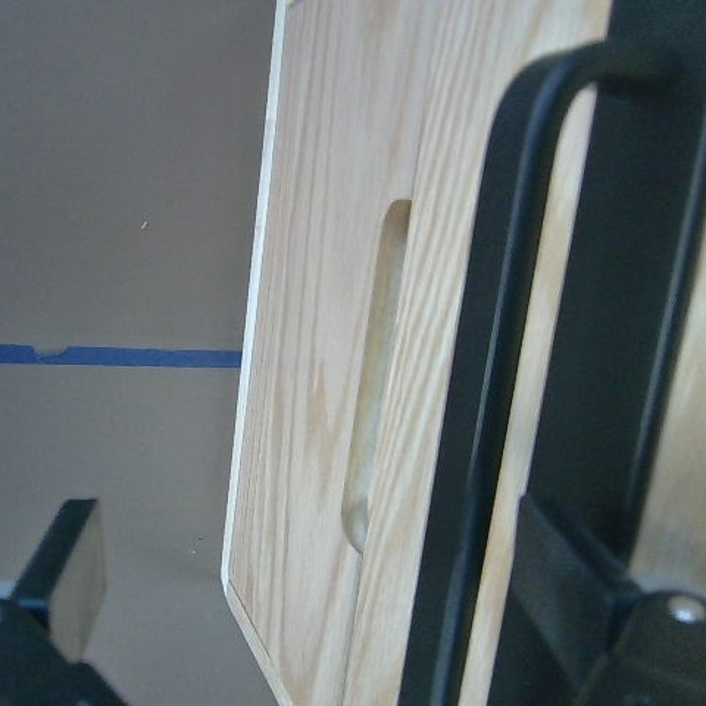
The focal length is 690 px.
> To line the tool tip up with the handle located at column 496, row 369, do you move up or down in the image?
up
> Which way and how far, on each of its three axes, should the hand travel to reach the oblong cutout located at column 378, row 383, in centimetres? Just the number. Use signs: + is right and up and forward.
2.9, 1.0, 8.7
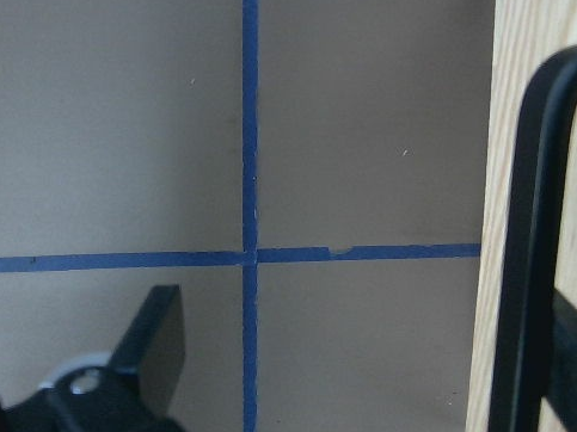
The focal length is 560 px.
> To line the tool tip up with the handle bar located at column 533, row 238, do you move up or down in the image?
up
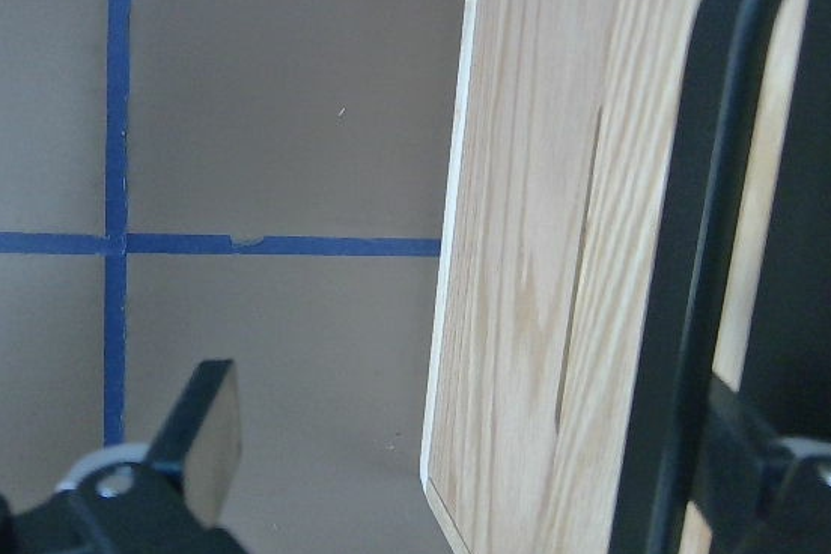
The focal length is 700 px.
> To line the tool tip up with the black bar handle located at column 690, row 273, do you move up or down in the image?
up
